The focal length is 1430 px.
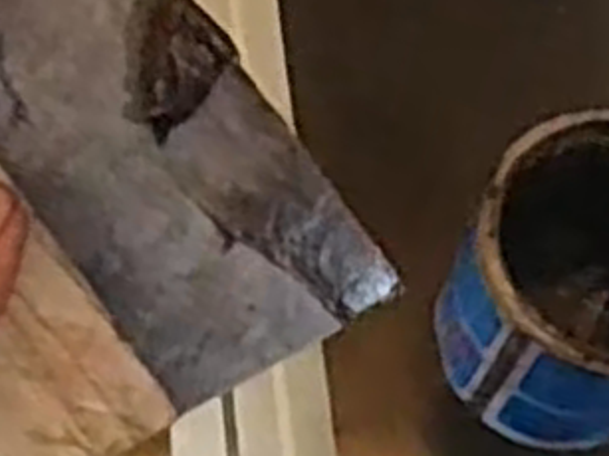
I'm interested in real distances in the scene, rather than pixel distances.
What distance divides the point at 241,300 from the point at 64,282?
4.0 cm

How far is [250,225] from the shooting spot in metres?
0.319

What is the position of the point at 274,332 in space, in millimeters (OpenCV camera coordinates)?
(-7, 23, 321)

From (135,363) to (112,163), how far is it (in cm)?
4.4

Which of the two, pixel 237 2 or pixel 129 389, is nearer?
pixel 129 389

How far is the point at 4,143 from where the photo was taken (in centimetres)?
30.1

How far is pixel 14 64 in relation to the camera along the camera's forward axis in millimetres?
303

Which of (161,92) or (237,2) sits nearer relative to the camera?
(161,92)

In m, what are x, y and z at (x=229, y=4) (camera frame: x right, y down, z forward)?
(-0.039, -0.115, 0.730)

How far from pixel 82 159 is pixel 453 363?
1.211ft

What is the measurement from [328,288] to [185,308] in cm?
3.3

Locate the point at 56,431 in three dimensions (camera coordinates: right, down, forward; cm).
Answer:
(-5.3, 4.3, 30.4)

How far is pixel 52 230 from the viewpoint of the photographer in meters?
0.306

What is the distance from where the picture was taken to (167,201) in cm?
31.3

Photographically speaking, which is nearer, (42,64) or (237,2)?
(42,64)

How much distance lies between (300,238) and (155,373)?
4.4 cm

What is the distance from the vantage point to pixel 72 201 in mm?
307

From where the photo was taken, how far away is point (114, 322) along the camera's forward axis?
0.310m

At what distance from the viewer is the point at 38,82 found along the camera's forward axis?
305 mm

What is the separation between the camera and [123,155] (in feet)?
1.018

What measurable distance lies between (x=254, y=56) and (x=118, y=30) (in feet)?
1.346
